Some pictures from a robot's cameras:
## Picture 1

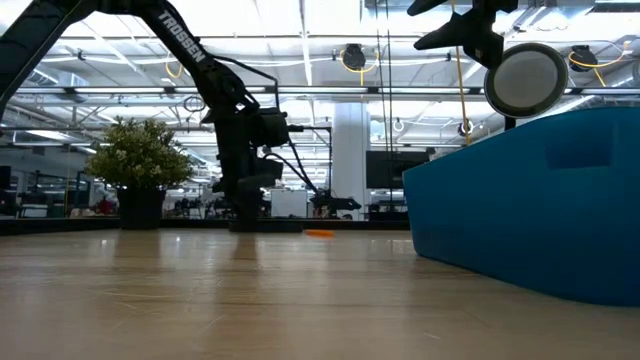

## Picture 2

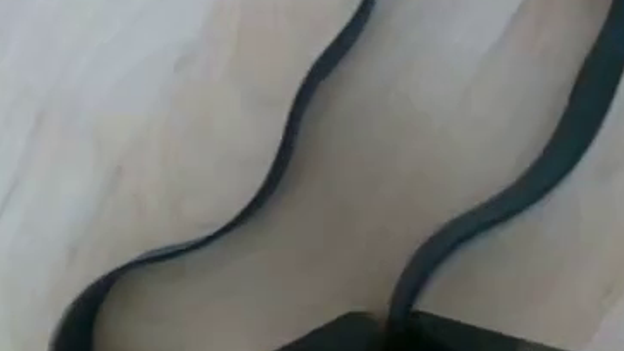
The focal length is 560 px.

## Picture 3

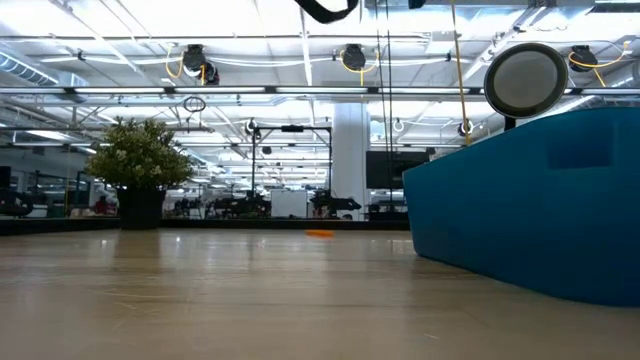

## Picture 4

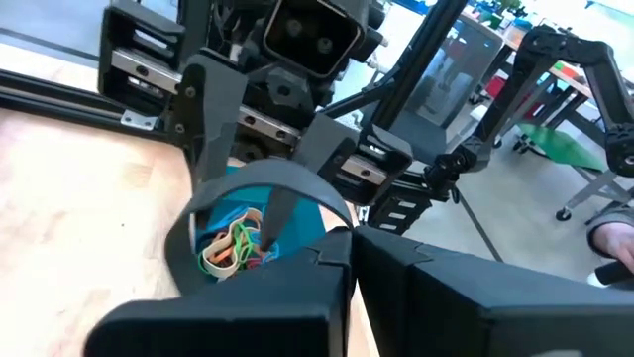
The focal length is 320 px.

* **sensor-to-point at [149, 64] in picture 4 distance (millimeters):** 167
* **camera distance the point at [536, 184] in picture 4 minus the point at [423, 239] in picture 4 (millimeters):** 1449
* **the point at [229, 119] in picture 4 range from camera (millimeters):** 151
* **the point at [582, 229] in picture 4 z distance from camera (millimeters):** 3100
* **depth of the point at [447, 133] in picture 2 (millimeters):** 104
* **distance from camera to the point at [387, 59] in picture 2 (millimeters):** 105
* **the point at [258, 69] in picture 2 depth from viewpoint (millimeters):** 106
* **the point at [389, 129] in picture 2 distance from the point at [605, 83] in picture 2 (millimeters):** 40
